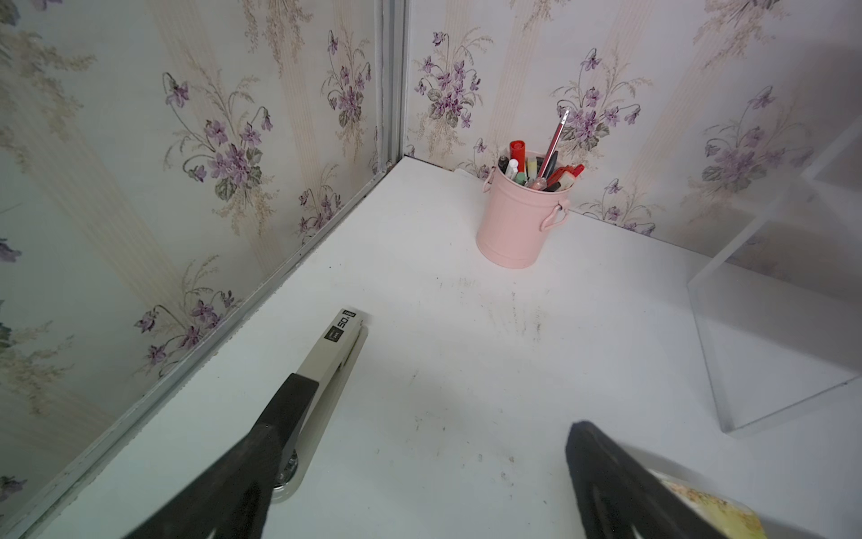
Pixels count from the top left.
The lateral offset of the pink pen cup from the gripper fingertips is 113 millimetres to the right.
Moving straight along its axis, the tool tip reaches the level of the pink pen cup after 280 millimetres.
